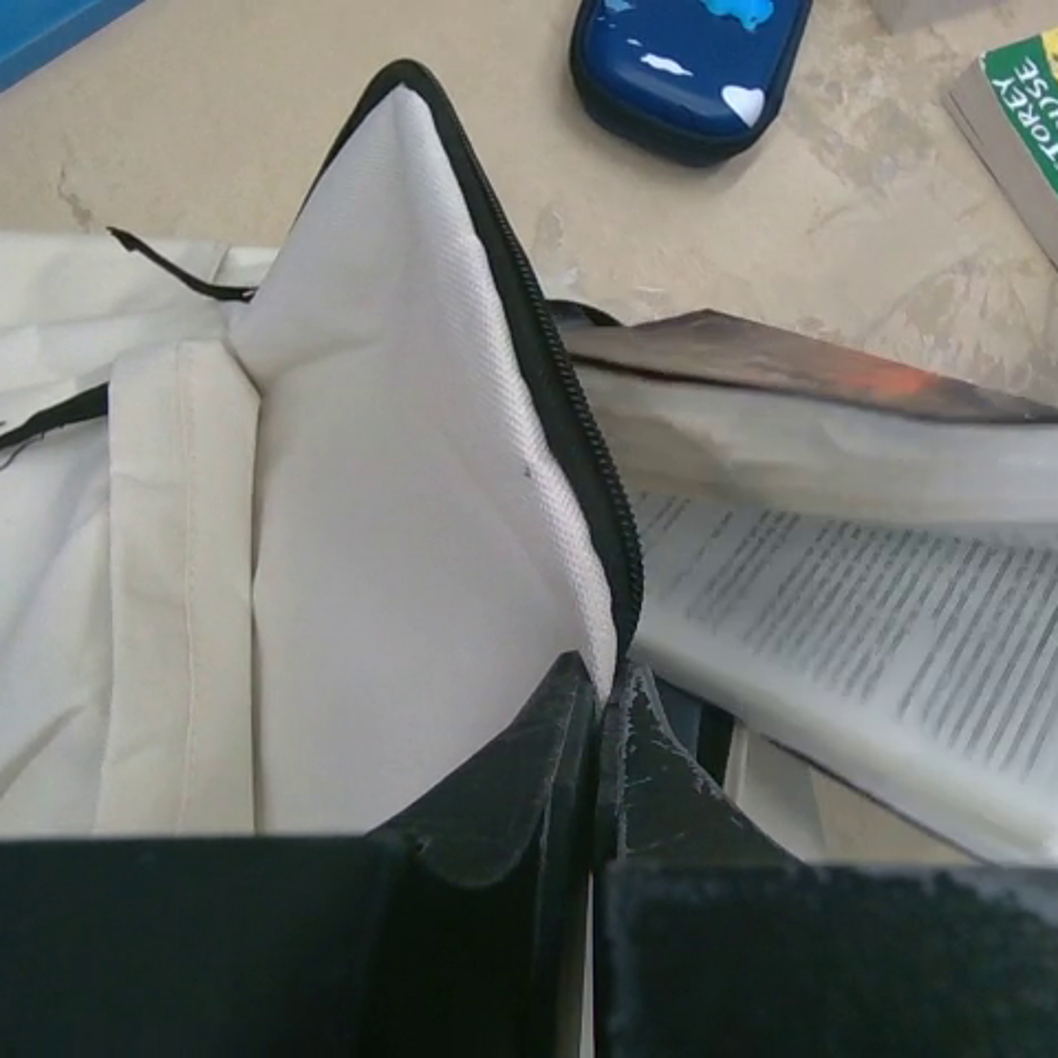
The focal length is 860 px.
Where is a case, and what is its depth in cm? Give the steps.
Pixel: (684, 78)
Opposite edges: (576, 82), (785, 82)
Size in the image = 785 − 576 = 209 px
Real size ≈ 10.2 cm
Distance = focal length × real size ÷ size in the image = 860 × 10.2 ÷ 209 = 42.0 cm
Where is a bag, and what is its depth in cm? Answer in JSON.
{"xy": [276, 541], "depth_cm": 25.0}
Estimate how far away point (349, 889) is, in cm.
3.5
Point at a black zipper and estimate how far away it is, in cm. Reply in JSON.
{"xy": [560, 402], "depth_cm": 13.6}
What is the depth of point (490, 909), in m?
0.048
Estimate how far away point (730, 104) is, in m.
0.396
